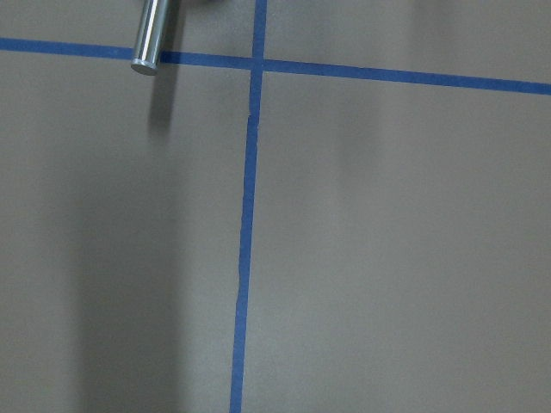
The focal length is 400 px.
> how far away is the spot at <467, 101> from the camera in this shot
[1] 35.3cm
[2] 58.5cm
[1]
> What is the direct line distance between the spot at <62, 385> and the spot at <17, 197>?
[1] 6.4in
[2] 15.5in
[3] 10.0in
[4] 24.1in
[1]
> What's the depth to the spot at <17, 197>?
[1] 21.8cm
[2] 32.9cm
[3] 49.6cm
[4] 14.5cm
[2]
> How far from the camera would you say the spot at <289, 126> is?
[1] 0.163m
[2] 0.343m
[2]
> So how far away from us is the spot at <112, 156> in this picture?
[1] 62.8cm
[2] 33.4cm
[2]
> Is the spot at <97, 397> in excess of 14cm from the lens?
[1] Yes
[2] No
[1]
